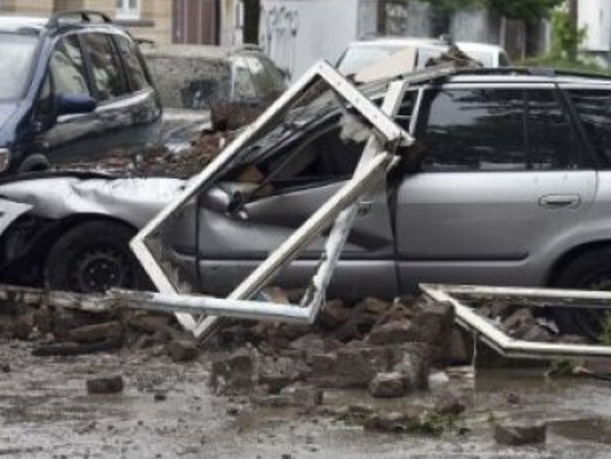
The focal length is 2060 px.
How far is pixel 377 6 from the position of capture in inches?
1658

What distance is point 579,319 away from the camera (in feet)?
36.1

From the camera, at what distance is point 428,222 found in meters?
11.0

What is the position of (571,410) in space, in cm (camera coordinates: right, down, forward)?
(123, 84, 950)

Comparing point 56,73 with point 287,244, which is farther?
point 56,73

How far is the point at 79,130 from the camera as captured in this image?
15.0 metres

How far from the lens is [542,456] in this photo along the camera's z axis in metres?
8.38

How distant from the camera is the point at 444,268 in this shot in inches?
436

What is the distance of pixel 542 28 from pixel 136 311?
4805 centimetres

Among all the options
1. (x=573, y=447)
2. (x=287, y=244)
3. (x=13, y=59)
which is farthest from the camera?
(x=13, y=59)

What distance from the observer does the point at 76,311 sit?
36.5ft

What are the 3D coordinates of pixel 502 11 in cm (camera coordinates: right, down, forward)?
(517, -572, 5384)

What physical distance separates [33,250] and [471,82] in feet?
8.77

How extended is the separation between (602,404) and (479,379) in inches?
35.4

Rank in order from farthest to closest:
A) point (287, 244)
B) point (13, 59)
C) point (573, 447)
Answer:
1. point (13, 59)
2. point (287, 244)
3. point (573, 447)

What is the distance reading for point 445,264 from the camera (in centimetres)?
1107

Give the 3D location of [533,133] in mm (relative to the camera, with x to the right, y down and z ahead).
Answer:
(1249, -527, 11247)

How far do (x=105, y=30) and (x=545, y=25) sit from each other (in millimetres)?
42775

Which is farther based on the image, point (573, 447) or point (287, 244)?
point (287, 244)

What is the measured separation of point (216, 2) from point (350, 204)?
3060 cm

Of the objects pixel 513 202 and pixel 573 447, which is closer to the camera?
pixel 573 447

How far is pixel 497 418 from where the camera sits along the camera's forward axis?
366 inches

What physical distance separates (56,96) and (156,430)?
21.3 ft
